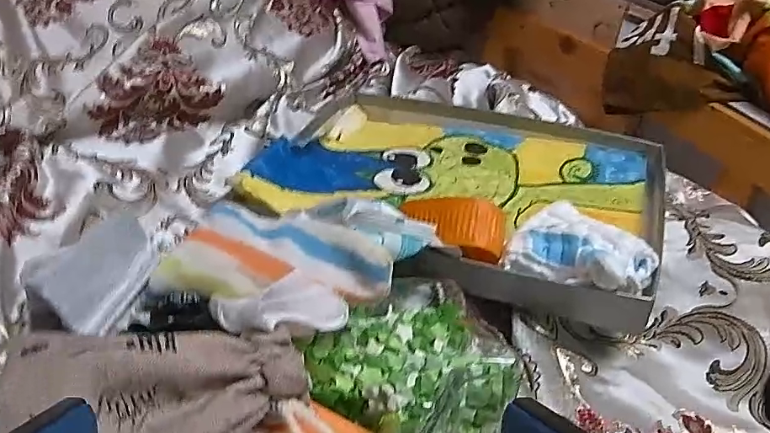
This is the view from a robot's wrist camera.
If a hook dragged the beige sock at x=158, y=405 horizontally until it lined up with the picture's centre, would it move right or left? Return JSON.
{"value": "right"}
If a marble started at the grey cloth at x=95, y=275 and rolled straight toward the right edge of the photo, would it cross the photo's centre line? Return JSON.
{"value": "yes"}
